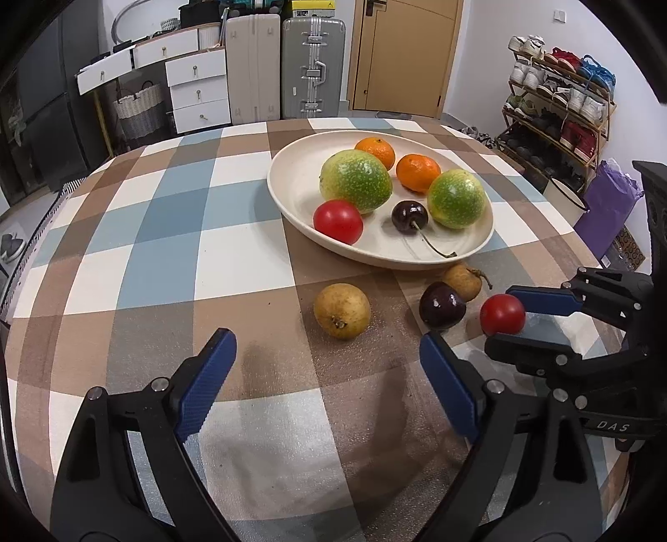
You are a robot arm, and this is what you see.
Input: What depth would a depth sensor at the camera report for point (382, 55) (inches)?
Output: 58.5 inches
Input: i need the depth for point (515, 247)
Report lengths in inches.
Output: 7.7 inches
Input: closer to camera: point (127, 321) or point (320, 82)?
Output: point (127, 321)
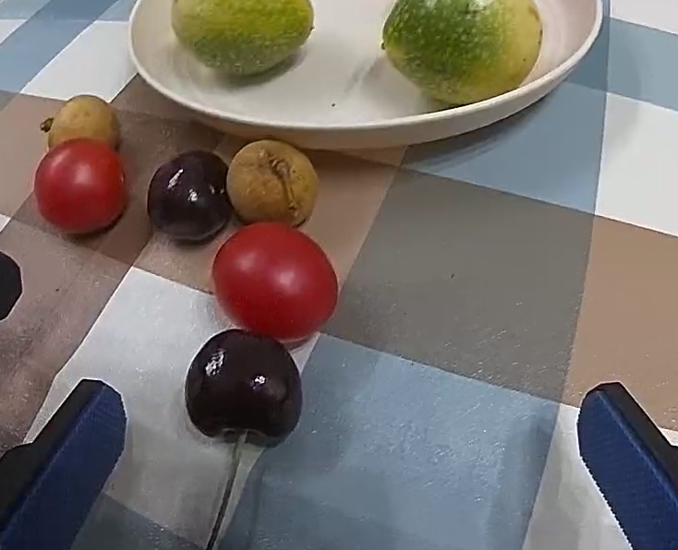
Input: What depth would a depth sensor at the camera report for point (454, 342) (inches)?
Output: 5.7 inches
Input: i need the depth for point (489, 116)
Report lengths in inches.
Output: 6.4 inches
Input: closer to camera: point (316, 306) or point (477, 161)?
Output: point (316, 306)
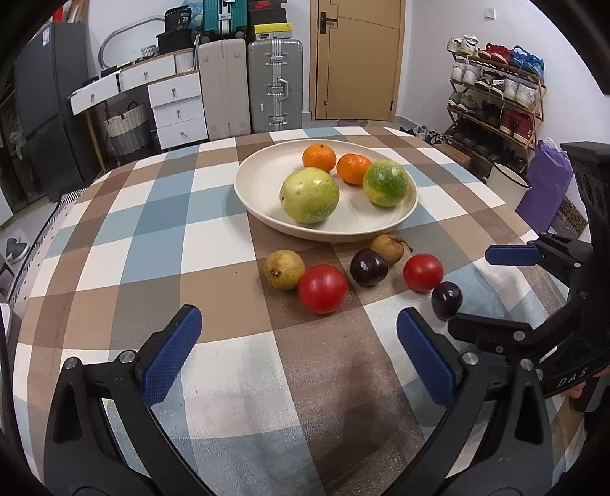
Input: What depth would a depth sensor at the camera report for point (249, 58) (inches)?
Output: 42.8 inches
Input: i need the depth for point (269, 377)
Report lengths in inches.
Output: 4.7 inches
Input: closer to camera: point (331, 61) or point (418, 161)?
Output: point (418, 161)
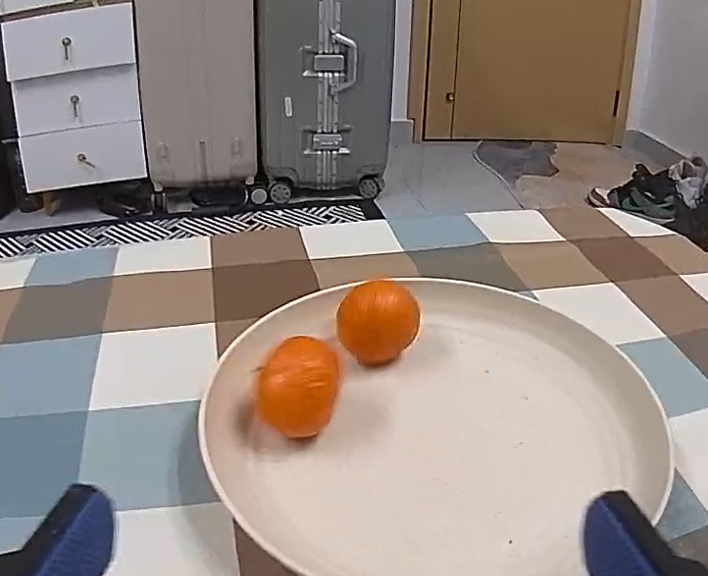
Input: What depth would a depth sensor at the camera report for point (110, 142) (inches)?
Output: 57.0 inches
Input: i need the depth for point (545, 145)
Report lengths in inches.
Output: 86.4 inches
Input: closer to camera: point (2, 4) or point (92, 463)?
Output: point (92, 463)
